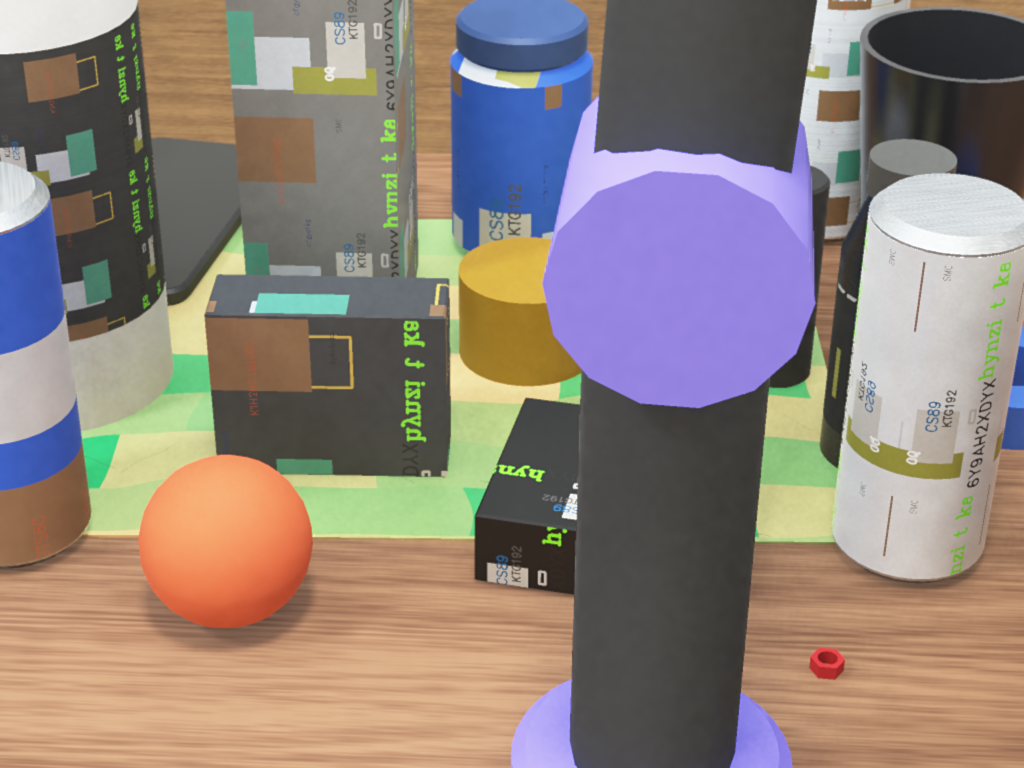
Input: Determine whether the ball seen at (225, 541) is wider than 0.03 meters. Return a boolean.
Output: True
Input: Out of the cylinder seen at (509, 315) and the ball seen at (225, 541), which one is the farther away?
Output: The cylinder.
